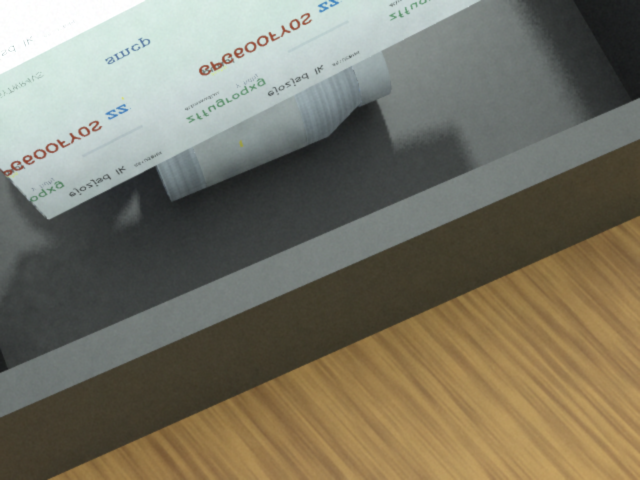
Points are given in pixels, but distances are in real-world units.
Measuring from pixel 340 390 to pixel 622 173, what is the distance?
0.14 metres

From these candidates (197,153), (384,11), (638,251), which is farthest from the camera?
(638,251)

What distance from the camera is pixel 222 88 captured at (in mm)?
352

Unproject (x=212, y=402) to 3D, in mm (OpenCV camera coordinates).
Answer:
(-41, 62, 416)

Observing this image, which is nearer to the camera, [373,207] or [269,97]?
[269,97]

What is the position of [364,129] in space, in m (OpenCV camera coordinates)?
(0.019, -0.046, 0.454)

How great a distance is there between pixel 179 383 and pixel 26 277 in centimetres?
10.7

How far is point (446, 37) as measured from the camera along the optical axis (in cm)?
46.7

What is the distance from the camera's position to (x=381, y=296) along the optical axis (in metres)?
0.37

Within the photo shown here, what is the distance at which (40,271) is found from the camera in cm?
43.5

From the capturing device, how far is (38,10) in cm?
31.9

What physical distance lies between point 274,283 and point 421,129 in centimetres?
16.2

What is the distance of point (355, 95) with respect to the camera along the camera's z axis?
429mm

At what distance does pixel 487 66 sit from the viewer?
463 mm

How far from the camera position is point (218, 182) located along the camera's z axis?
43.0 cm

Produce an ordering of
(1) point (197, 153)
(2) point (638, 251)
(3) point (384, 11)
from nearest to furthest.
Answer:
(3) point (384, 11)
(1) point (197, 153)
(2) point (638, 251)

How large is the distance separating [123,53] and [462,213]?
0.363 ft

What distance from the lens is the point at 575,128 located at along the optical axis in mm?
328

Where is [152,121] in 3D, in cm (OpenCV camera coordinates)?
(-5.4, -3.8, 35.1)

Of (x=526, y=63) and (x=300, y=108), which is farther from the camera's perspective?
(x=526, y=63)

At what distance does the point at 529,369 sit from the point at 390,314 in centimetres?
6.3

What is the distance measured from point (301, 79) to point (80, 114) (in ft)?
0.24

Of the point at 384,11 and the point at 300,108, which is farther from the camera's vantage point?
the point at 300,108
